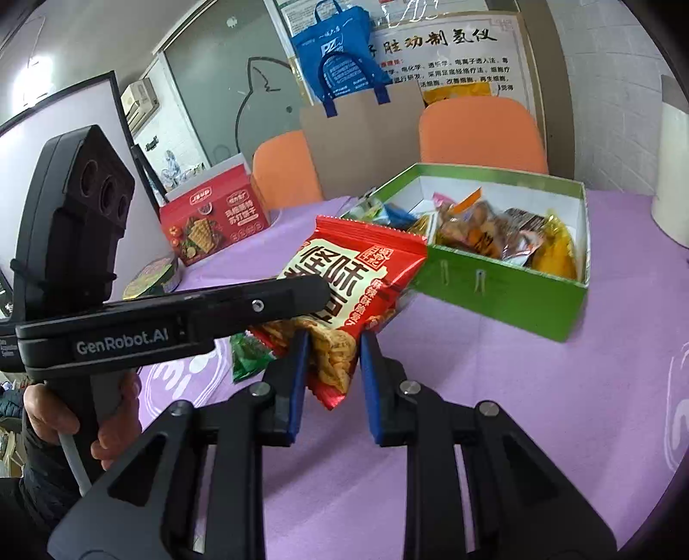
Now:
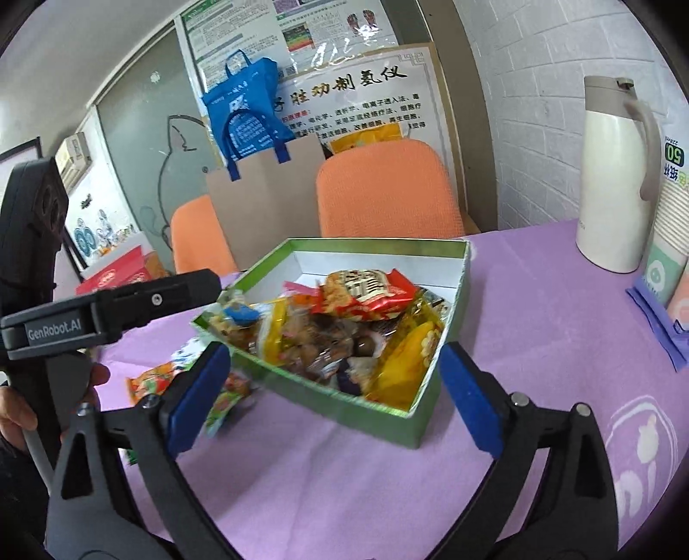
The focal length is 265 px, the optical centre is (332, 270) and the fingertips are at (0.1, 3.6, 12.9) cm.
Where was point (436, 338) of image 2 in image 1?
[574, 247]
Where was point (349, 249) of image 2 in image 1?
[475, 177]
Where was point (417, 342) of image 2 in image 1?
[562, 248]
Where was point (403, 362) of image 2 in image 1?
[556, 260]
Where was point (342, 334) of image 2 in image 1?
[512, 230]
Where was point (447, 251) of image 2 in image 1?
[563, 189]
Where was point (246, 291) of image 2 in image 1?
[383, 202]
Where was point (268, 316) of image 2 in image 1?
[434, 213]
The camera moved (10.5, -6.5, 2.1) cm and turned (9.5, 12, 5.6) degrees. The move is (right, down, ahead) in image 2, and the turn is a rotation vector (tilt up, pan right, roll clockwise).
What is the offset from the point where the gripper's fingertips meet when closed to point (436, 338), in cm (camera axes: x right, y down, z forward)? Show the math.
Same point in image 1: (574, 247)
Lens distortion: too large to triangulate
Estimated depth ≈ 19.5 cm
Right of the camera ≈ 8.3 cm
Down from the camera ≈ 5.4 cm
Offset = (right, down, depth) − fingertips = (8.3, 5.4, 19.5) − (0.1, 3.6, 12.9) = (8.2, 1.8, 6.6) cm
Between the fingers? no
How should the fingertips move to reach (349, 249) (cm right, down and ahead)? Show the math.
Same point in image 1: (475, 177)
Lens distortion: too large to triangulate
Estimated depth ≈ 36.3 cm
Right of the camera = (x − centre x) × depth / focal length = (349 − 332) × 36.3 / 265 = 2.3 cm
Down from the camera = (y − centre y) × depth / focal length = (249 − 270) × 36.3 / 265 = -2.9 cm
Offset = (right, down, depth) − fingertips = (2.3, -2.9, 36.3) − (0.1, 3.6, 12.9) = (2.2, -6.5, 23.4) cm
Between the fingers? no
